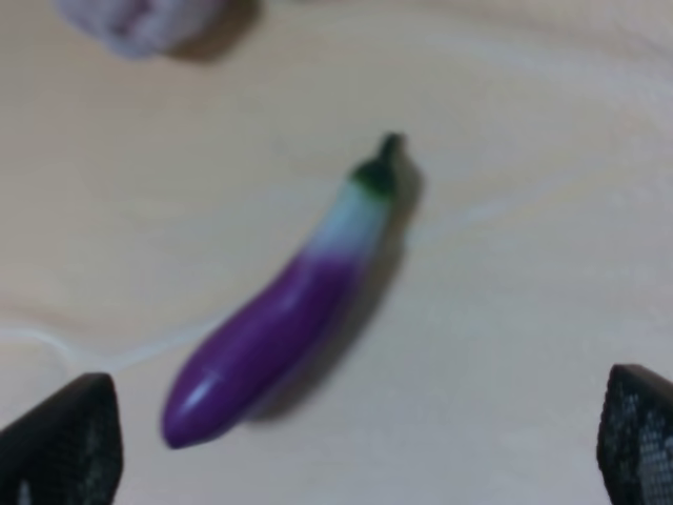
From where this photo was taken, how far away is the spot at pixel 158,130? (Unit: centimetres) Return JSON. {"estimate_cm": 42.7}
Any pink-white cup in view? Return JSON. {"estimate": false}
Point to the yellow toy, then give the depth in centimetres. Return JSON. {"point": null, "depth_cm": null}
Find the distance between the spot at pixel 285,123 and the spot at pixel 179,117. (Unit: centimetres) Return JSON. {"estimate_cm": 7.7}
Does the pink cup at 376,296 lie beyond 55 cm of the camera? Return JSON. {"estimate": null}
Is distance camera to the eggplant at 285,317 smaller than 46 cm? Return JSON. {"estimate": true}
